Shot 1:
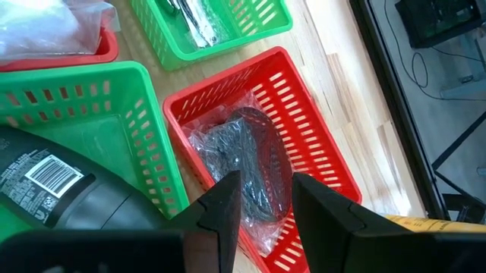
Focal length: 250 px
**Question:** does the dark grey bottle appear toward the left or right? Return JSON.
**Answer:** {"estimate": "left"}

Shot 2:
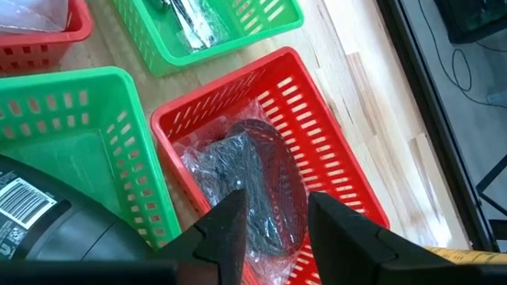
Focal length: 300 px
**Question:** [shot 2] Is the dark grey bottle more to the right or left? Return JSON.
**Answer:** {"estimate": "left"}

